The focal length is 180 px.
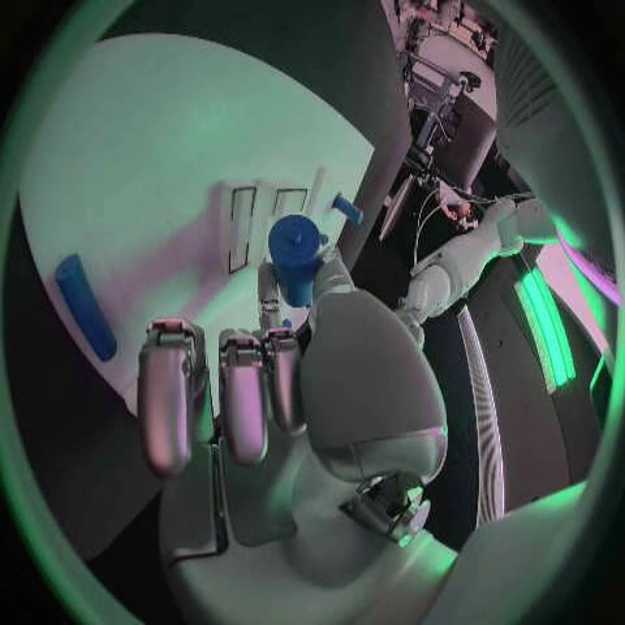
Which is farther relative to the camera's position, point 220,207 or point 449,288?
point 449,288

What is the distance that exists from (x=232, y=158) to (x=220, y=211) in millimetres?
30

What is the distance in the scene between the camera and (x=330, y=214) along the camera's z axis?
0.789 feet

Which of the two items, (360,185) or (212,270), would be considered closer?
(212,270)

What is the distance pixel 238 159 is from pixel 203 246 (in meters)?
0.05

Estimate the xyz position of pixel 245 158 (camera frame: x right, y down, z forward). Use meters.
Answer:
(-0.042, -0.081, 0.095)

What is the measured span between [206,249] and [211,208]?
2.4 centimetres

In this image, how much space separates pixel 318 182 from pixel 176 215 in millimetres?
148

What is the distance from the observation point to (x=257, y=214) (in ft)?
0.38

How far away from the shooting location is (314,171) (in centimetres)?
16.0

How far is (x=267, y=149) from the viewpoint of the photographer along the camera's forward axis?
4.08 inches

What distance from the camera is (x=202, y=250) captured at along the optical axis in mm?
107

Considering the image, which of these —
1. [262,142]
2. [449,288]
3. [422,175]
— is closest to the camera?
[262,142]

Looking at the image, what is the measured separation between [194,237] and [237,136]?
58mm

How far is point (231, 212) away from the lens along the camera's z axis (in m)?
0.10

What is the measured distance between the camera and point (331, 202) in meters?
0.22

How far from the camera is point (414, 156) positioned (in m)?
0.52

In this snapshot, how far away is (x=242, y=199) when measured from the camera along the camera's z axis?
99 millimetres

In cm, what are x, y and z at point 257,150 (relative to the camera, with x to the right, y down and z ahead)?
(-3.6, -8.9, 9.8)

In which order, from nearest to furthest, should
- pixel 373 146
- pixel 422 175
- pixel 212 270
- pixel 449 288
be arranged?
pixel 212 270, pixel 373 146, pixel 449 288, pixel 422 175

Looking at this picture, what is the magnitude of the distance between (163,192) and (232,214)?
44 mm

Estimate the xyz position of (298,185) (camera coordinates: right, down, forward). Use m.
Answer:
(-0.010, -0.098, 0.154)

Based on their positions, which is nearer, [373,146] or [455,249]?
[373,146]
